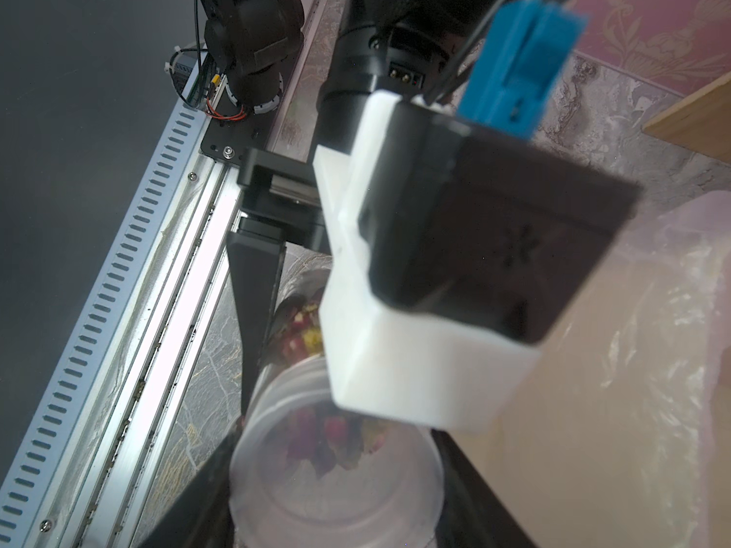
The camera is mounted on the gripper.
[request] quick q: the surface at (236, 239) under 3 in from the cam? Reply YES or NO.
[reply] NO
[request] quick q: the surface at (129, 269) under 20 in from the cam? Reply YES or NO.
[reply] YES
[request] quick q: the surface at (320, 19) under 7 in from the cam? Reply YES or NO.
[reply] NO
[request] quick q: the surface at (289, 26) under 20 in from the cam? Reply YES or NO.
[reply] YES
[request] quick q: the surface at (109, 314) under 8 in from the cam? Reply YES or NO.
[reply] NO
